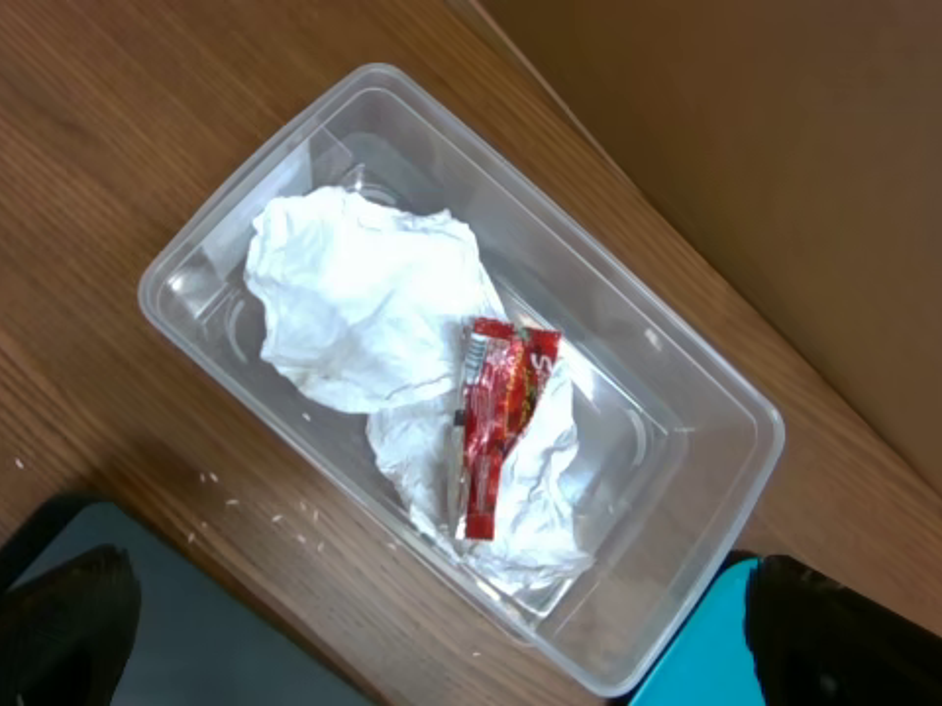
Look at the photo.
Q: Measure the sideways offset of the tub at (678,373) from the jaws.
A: Right: 14.2 centimetres
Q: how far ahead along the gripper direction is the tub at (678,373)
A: ~27.6 centimetres
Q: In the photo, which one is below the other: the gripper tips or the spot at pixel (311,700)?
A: The spot at pixel (311,700)
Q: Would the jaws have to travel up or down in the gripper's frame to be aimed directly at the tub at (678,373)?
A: Down
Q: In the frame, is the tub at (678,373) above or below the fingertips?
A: Above
